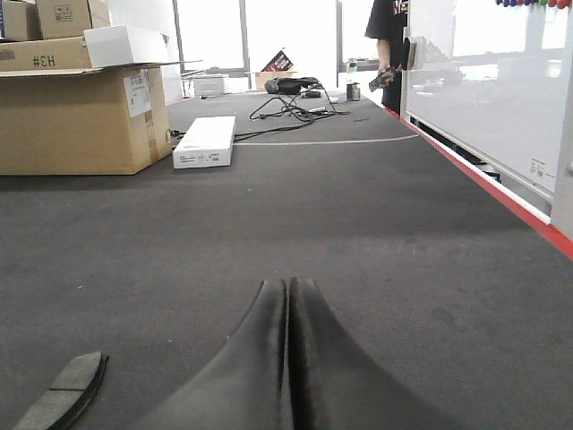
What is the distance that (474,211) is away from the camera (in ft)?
2.370

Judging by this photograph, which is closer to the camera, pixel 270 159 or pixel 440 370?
pixel 440 370

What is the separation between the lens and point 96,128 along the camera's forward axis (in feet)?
3.354

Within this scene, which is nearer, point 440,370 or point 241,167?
point 440,370

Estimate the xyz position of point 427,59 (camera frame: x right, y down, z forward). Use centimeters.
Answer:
(45.9, -45.7, 143.5)

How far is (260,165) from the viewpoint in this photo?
110.4 centimetres

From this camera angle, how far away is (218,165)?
110.3 centimetres

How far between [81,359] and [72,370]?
15 mm

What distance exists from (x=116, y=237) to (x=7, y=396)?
33.5cm

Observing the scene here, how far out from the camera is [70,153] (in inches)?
41.38

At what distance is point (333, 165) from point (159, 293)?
640mm

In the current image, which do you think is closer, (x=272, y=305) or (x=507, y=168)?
(x=272, y=305)

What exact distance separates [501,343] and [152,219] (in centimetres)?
56.7

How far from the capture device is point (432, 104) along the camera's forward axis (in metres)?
1.365

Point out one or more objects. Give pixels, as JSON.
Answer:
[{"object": "standing person", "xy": [390, 45]}]

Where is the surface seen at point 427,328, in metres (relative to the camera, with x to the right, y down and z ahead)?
(0.138, 0.124, 0.431)

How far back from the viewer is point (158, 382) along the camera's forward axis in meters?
0.380

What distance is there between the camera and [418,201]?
2.577 feet
